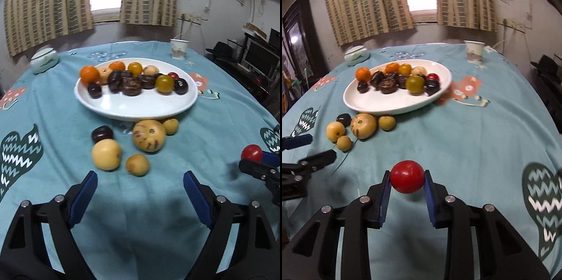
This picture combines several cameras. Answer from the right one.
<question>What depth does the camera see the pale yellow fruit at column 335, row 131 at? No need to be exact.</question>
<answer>approximately 20 centimetres</answer>
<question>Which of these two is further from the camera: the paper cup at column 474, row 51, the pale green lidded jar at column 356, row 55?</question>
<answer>the pale green lidded jar</answer>
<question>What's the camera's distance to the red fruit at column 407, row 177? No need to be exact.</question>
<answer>approximately 10 centimetres</answer>
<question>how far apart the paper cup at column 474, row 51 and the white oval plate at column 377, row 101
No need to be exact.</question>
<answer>approximately 36 centimetres</answer>
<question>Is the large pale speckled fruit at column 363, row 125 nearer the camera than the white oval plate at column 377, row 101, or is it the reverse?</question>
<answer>the large pale speckled fruit</answer>
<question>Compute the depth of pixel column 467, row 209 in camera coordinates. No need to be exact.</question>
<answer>approximately 7 centimetres</answer>
